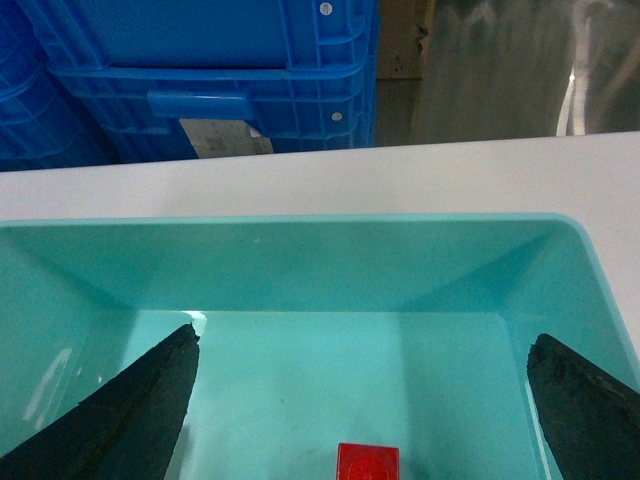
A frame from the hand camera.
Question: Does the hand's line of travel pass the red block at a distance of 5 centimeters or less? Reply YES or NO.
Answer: NO

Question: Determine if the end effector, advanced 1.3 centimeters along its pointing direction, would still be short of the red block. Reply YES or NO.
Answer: YES

